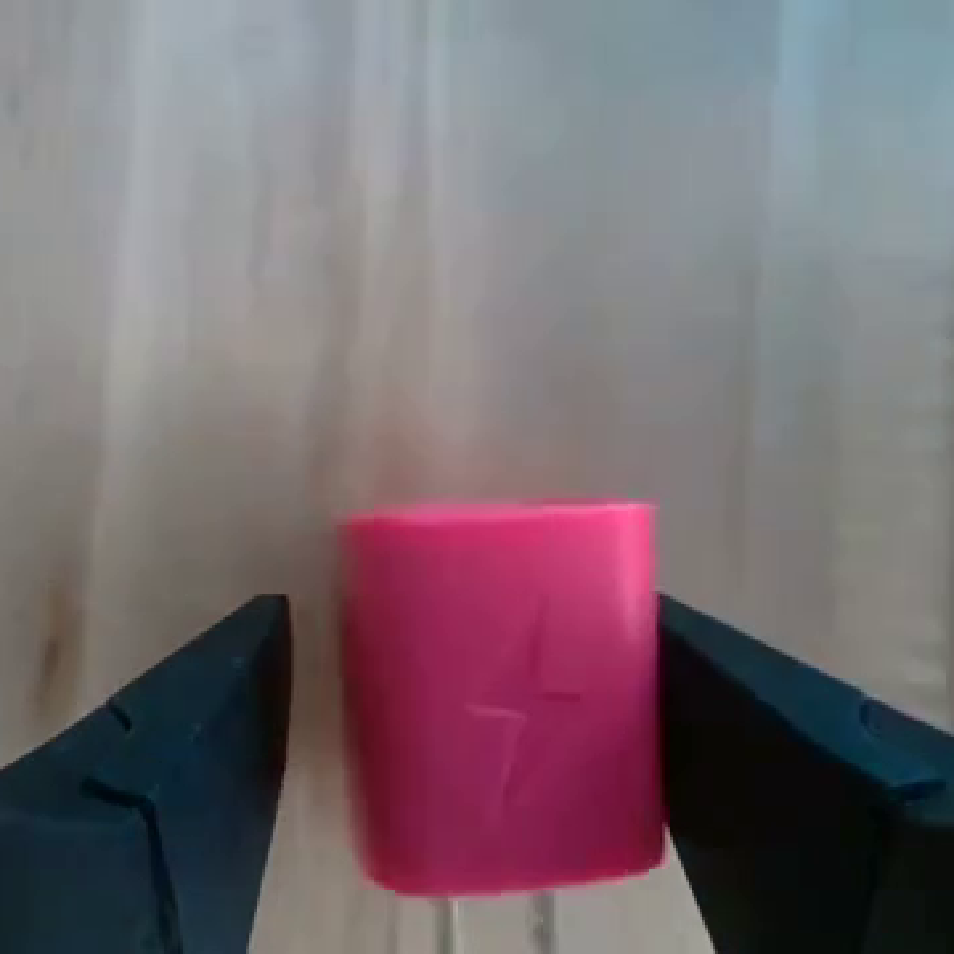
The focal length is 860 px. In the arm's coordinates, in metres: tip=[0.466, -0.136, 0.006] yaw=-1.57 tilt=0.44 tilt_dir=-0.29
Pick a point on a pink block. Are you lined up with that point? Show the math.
Pink block: pixel (504, 692)
Where the gripper would land: (473, 623)
Offset right in the image ≈ -0.003 m
Offset up in the image ≈ -0.004 m
Image right, in the arm's axes = (cos(yaw), sin(yaw)) = (cos(-1.57), sin(-1.57)) = (0.001, -1.000)
Image up, in the arm's axes = (-sin(yaw), cos(yaw)) = (1.000, 0.001)
Move = offset right * image right + offset up * image up = -0.003 * (0.001, -1.000) + (-0.004) * (1.000, 0.001) = (-0.004, 0.003) m
New position = tip + move = (0.466, -0.136) + (-0.004, 0.003) = (0.462, -0.133) m
Distance to move = sqrt((-0.004)^2 + 0.003^2) = 0.005 m
Lined up (within 0.02 m)? 0.005 < 0.02, so yes
